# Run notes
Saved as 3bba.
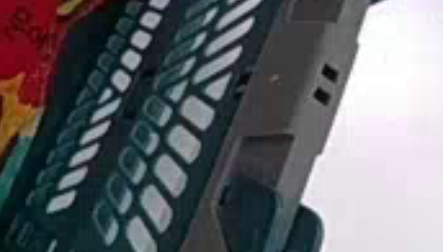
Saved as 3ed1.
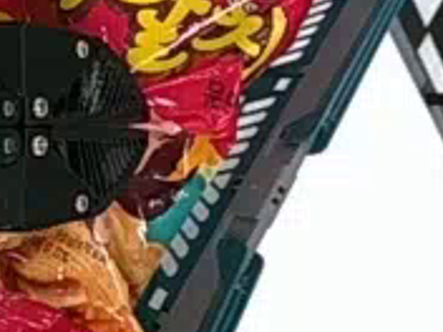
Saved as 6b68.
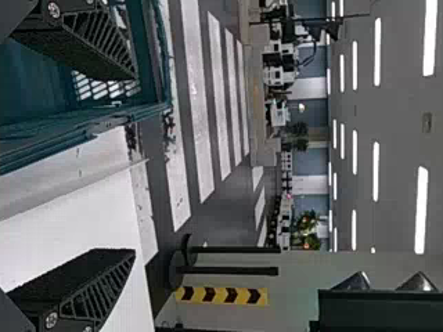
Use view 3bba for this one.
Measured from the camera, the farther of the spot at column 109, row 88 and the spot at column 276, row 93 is the spot at column 109, row 88.
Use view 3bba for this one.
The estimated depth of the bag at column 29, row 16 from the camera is 17.2cm.
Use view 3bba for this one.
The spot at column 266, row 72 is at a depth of 13.2cm.
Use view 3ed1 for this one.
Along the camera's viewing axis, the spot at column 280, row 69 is 31.9cm out.
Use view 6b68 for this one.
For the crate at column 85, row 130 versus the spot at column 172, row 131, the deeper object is the spot at column 172, row 131.
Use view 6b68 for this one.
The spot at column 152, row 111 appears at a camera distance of 40.4cm.
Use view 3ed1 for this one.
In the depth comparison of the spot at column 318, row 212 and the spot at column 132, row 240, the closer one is the spot at column 132, row 240.
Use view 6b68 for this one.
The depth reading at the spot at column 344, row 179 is 956.3cm.
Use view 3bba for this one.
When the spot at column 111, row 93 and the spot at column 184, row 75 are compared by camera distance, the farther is the spot at column 111, row 93.
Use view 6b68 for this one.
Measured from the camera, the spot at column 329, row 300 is 160.4cm away.
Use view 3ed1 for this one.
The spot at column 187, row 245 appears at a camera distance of 27.7cm.
